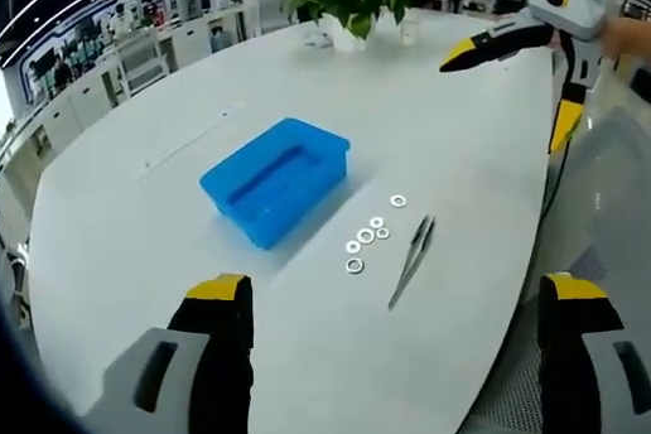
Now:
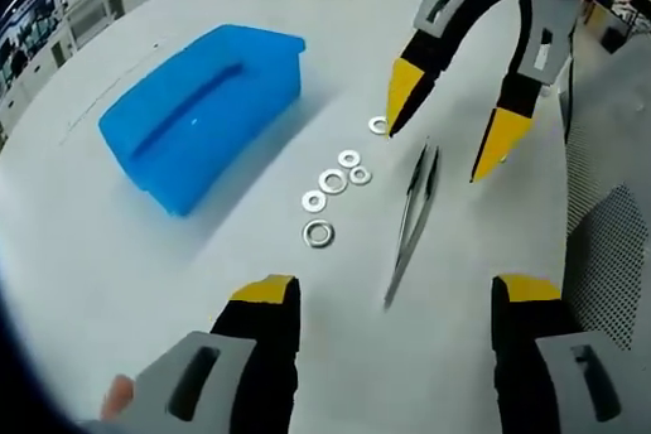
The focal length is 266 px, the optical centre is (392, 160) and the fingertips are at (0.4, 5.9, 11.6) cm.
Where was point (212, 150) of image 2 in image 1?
[290, 212]
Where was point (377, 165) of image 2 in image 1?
[394, 227]
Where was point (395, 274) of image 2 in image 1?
[397, 290]
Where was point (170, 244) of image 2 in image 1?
[256, 266]
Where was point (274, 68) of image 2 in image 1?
[328, 160]
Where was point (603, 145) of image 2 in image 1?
[581, 207]
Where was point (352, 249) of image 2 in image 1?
[374, 275]
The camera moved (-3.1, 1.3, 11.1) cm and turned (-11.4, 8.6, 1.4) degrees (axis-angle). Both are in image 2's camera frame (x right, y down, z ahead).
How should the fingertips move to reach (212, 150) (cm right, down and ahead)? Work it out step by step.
In image 1: (290, 212)
Lens distortion: too large to triangulate
Depth by eye ≈ 14.8 cm
Right of the camera ≈ -12.0 cm
Down from the camera ≈ -0.6 cm
Offset = (right, down, depth) - fingertips = (-12.0, -0.6, 14.8) - (0.4, 5.9, 11.6) = (-12.4, -6.5, 3.2) cm
Between the fingers? no
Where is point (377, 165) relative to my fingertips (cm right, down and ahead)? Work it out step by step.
In image 1: (394, 227)
Lens distortion: small
Without the rotation = (394, 227) rotated by (11.4, -8.6, -1.4) degrees = (355, 173)
Disparity in x = 355 - 377 = -22 px
Pixels from centre = 355 - 392 = -37 px
Depth = (focal length × move right - pixels from centre × move ahead) / disparity = (266 × (-3.1) - (-37) × 11.1) / (-22) = (-824.6 - (-410.7)) / (-22) = -413.9 / (-22) = 18.8 cm
Right of the camera = (x - centre x) × depth / focal length = (377 - 392) × 18.8 / 266 = -1.1 cm
Down from the camera = (y - centre y) × depth / focal length = (165 - 160) × 18.8 / 266 = 0.4 cm
Offset = (right, down, depth) - fingertips = (-1.1, 0.4, 18.8) - (0.4, 5.9, 11.6) = (-1.5, -5.5, 7.2) cm
Between the fingers? no
